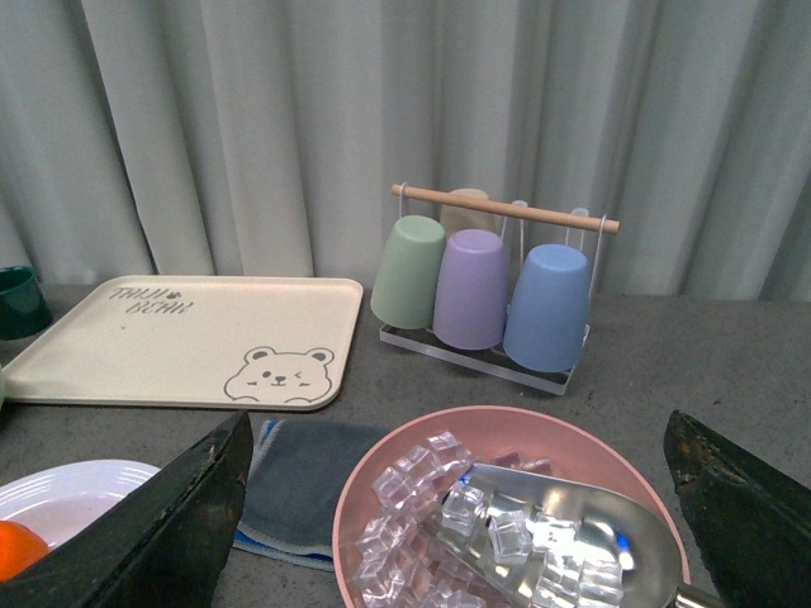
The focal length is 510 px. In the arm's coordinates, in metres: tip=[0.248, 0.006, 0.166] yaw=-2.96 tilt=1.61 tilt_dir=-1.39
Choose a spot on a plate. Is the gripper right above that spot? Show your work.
Plate: pixel (77, 487)
Going straight down, the gripper lands: below the picture
Offset right in the picture ~ -0.279 m
Offset up in the picture ~ 0.211 m
Picture right, in the arm's axes = (cos(yaw), sin(yaw)) = (cos(-2.96), sin(-2.96)) = (-0.984, -0.181)
Picture up, in the arm's axes = (-sin(yaw), cos(yaw)) = (0.181, -0.984)
Move = offset right * picture right + offset up * picture up = -0.279 * (-0.984, -0.181) + 0.211 * (0.181, -0.984) = (0.313, -0.157) m
Goal = tip + move = (0.248, 0.006) + (0.313, -0.157) = (0.561, -0.151) m
Distance to move = sqrt(0.313**2 + (-0.157)**2) = 0.350 m
Lined up (within 0.02 m)? 0.350 >= 0.02, so no
